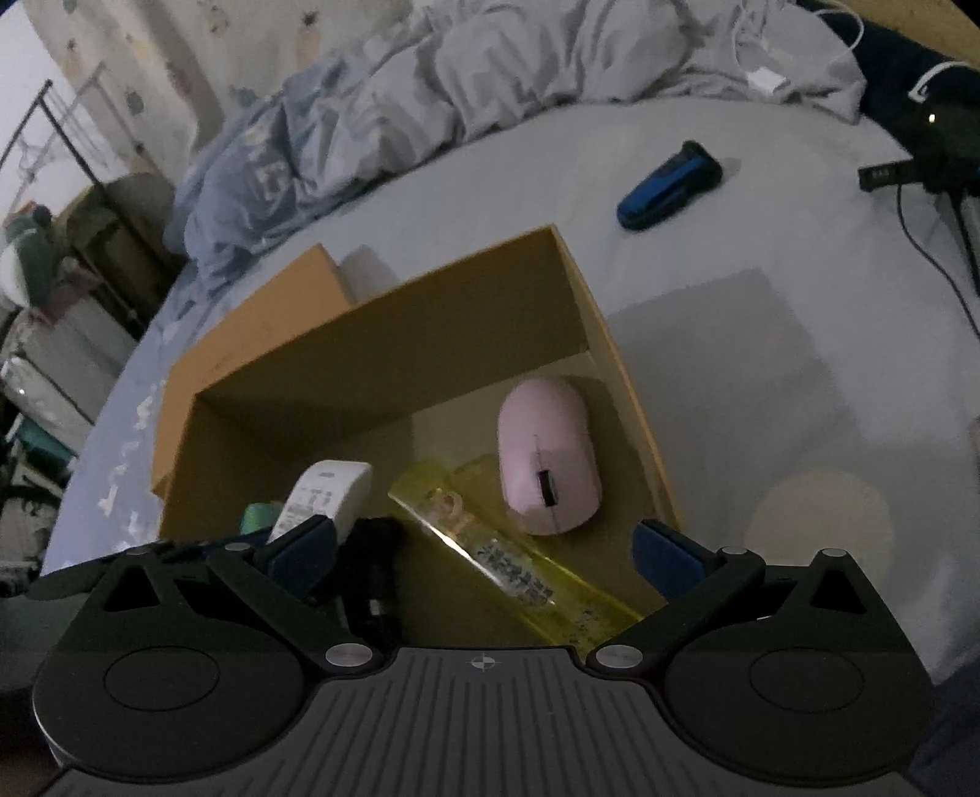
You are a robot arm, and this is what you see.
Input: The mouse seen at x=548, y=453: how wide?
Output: 58 millimeters.
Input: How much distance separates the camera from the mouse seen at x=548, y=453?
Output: 266 millimeters.
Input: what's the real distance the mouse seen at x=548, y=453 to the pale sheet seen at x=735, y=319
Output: 182 millimeters.
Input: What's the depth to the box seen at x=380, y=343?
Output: 297 millimeters.
